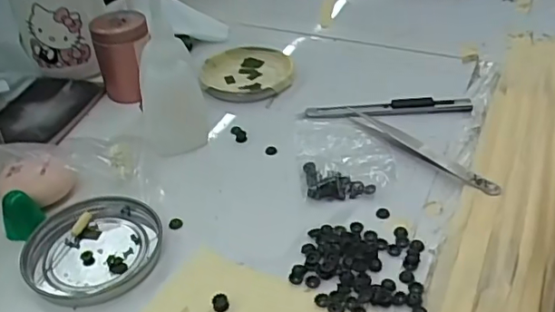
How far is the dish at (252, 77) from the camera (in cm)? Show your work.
Opposite edges: (199, 75), (293, 75)
Actual span parallel to the image plane ≈ 8.2 cm
Span in the image = 293 − 199 = 94 px
Focal length ≈ 560 px
Depth = focal length × actual span ÷ span in the image = 560 × 8.2 ÷ 94 = 48.9 cm
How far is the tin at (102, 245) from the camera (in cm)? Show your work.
Opposite edges: (21, 250), (161, 250)
Actual span parallel to the image plane ≈ 8.3 cm
Span in the image = 161 − 21 = 140 px
Depth = focal length × actual span ÷ span in the image = 560 × 8.3 ÷ 140 = 33.2 cm
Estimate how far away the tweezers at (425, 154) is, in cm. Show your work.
Opposite edges: (348, 108), (500, 194)
Actual span parallel to the image plane ≈ 12.1 cm
Span in the image = √((500 − 348)² + (194 − 108)²) = 175 px
Depth = focal length × actual span ÷ span in the image = 560 × 12.1 ÷ 175 = 38.7 cm
